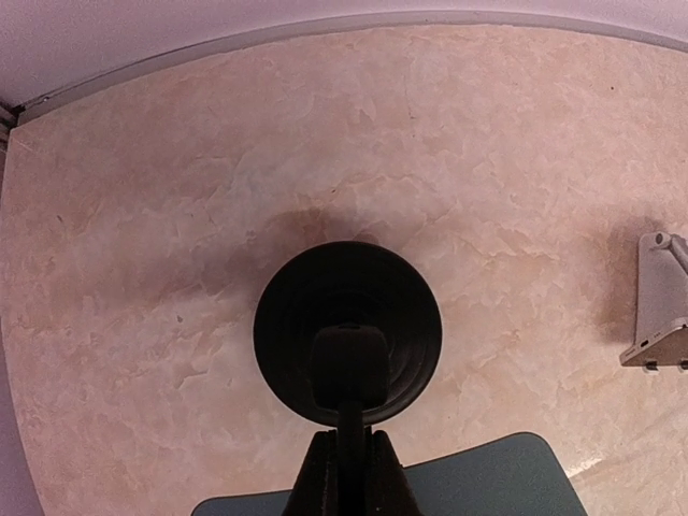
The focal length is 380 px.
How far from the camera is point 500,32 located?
0.943 ft

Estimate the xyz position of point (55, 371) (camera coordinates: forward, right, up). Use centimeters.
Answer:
(23.9, -23.8, -9.2)

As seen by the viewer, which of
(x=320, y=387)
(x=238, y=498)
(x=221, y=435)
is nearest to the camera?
(x=320, y=387)

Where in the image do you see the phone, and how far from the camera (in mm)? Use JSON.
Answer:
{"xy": [484, 478], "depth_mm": 111}

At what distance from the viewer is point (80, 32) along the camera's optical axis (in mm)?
236

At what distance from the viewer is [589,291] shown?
0.834 feet

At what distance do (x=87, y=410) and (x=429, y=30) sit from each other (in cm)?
42.4

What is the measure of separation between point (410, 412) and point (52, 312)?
291mm

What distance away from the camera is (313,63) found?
0.277 m

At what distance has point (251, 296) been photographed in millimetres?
251

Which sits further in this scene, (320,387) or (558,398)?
(558,398)

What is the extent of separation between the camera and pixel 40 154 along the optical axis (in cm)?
26.5

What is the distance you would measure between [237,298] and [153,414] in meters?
0.110

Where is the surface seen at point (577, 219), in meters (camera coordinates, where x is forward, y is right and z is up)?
(0.262, 0.185, 0.031)

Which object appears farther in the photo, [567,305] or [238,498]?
[567,305]

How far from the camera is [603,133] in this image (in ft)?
0.902

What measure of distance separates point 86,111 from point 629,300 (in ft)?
1.639

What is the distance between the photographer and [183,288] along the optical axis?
0.251 metres
